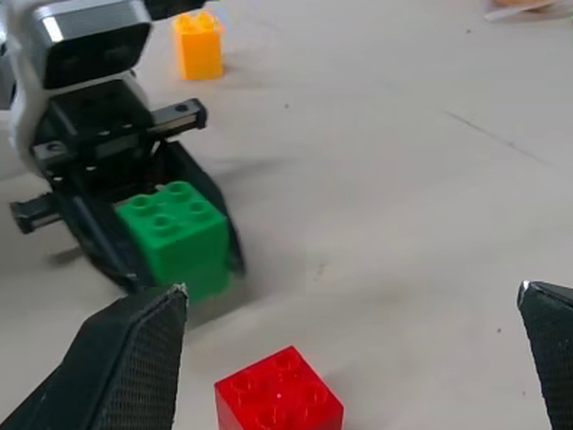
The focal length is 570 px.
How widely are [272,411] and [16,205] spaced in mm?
159

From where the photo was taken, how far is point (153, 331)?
83mm

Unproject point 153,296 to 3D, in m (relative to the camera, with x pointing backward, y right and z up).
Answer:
(-0.091, -0.021, -0.013)

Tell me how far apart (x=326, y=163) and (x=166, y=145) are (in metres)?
0.105

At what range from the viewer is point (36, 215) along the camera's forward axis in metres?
0.255

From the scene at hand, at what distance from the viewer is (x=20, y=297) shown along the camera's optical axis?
0.807ft

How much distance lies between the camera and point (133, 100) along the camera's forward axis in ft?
0.839

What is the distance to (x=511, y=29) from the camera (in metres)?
0.549

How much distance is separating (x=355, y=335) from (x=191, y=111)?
0.423 feet

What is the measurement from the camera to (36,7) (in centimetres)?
20.5

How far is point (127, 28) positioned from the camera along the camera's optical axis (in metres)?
0.214

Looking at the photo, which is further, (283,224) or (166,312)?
(283,224)

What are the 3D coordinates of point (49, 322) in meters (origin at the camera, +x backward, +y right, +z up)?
(-0.235, -0.097, -0.044)

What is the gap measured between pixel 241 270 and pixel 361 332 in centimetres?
5.7

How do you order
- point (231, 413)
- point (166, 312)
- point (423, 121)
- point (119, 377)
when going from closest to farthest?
1. point (119, 377)
2. point (166, 312)
3. point (231, 413)
4. point (423, 121)

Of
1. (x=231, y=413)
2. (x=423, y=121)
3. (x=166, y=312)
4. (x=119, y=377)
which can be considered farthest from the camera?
(x=423, y=121)

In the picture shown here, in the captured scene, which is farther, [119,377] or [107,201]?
[107,201]

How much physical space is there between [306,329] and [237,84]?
24.8cm

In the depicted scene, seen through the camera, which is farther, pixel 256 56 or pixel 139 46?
pixel 256 56

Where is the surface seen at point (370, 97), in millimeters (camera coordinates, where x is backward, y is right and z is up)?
(-419, 61, 85)

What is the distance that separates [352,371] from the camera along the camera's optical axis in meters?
0.216

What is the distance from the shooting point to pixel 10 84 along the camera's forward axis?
278 mm

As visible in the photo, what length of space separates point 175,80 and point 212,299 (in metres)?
0.241
